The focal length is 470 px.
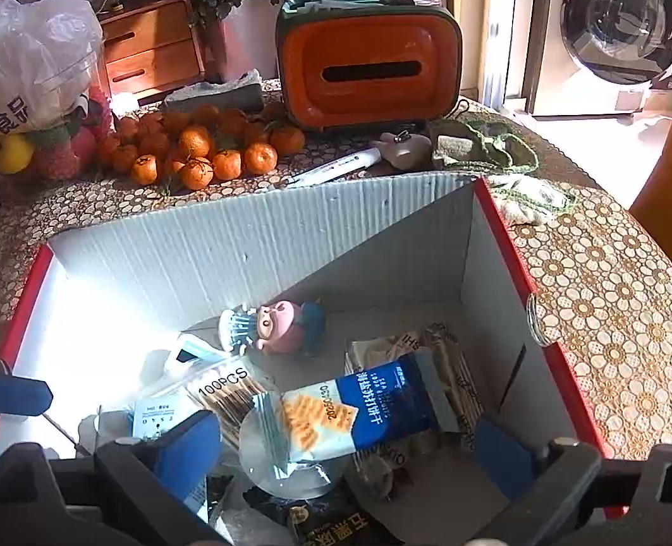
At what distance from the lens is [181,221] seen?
0.27 m

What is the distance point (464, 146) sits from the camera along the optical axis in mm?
402

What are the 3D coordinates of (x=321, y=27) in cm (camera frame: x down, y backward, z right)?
(-23.6, -40.8, -1.5)

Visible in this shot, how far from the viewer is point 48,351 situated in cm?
23.8

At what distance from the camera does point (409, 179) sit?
261 mm

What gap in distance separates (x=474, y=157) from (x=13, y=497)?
40.6 centimetres

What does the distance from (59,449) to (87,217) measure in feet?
0.97

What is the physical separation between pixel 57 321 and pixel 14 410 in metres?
0.10

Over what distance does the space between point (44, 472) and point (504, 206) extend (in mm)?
388

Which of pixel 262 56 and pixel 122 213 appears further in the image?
pixel 262 56

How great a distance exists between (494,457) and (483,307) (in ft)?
0.58

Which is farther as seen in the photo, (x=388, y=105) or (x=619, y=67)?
(x=619, y=67)

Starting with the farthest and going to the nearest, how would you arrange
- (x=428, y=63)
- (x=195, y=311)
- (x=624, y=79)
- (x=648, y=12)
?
1. (x=624, y=79)
2. (x=648, y=12)
3. (x=428, y=63)
4. (x=195, y=311)

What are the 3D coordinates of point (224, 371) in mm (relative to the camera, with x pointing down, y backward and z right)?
(57, -269, -66)

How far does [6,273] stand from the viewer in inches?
16.15

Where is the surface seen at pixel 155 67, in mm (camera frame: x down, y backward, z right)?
(-720, -1440, -623)

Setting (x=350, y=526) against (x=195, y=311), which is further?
(x=195, y=311)

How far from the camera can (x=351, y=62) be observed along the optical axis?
0.44m

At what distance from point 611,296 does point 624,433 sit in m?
0.12

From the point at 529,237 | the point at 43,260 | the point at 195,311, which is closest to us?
the point at 43,260

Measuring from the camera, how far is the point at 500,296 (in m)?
0.24

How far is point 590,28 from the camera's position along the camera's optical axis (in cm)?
128.4

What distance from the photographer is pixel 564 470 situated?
0.242 feet
